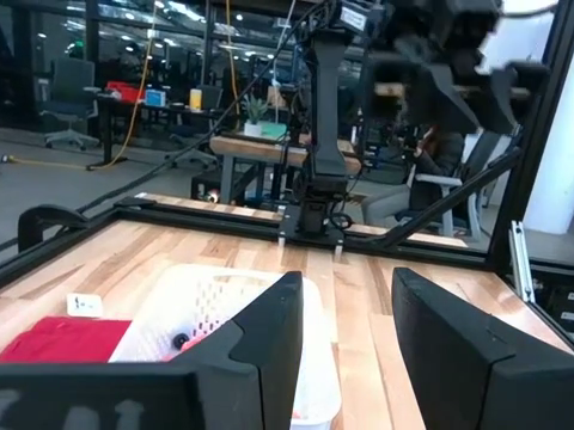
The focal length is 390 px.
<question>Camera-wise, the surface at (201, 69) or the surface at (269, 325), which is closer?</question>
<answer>The surface at (269, 325) is the nearer one.</answer>
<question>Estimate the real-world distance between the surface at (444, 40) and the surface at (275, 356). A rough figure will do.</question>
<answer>40 cm</answer>
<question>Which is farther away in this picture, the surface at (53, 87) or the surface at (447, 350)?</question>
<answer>I'd go with the surface at (53, 87).</answer>
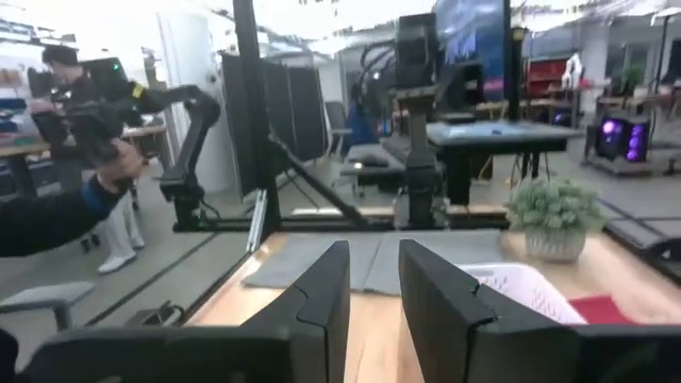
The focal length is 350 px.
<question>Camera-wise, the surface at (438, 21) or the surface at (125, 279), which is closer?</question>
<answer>The surface at (438, 21) is the nearer one.</answer>
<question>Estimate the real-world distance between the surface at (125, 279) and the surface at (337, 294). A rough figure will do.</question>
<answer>286 cm</answer>
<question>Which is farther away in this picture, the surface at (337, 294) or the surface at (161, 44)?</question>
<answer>I'd go with the surface at (161, 44).</answer>
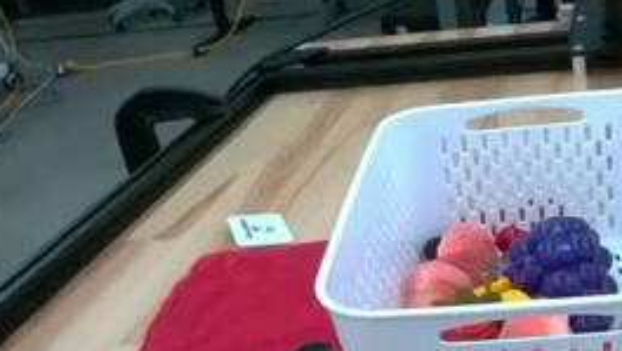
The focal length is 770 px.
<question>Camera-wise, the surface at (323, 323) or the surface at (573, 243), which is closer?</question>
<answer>The surface at (573, 243) is the nearer one.</answer>
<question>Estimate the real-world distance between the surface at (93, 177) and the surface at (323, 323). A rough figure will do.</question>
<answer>312 cm</answer>
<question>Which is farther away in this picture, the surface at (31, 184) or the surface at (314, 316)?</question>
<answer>I'd go with the surface at (31, 184).</answer>
